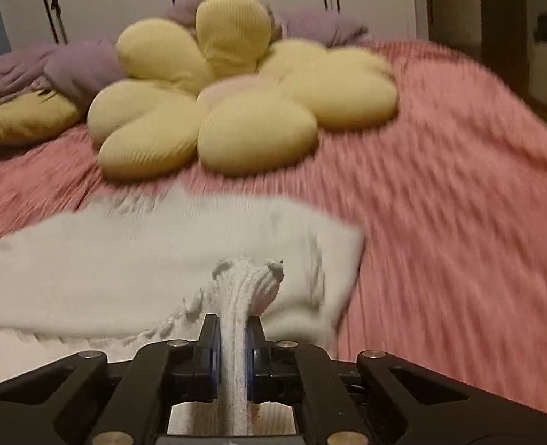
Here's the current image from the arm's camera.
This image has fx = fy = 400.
> i need the depth for the surface at [436, 2]
I need it in centimetres.
Approx. 310.7 centimetres
> Where in the image can you see a yellow flower cushion? (Use "n/a" if it's out of view.)
[229, 104]
